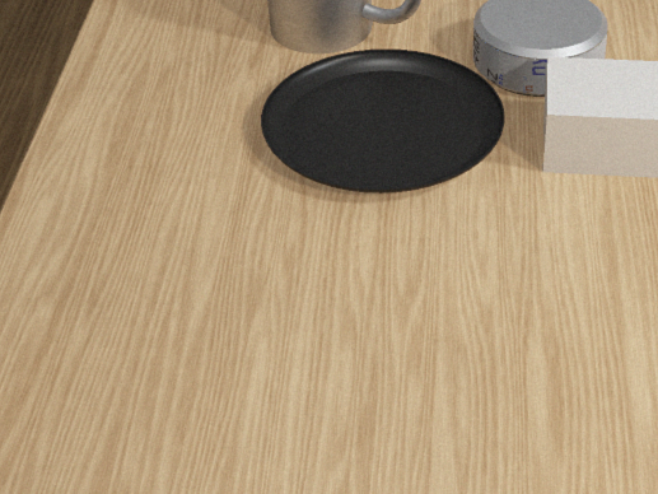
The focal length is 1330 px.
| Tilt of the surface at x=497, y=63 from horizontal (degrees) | 90 |
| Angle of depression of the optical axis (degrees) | 41 |
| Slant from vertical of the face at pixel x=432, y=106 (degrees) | 90 |
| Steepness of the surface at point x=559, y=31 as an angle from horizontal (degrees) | 0 |
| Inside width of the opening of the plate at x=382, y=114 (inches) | 5.7 |
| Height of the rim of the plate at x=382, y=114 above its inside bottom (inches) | 0.3 |
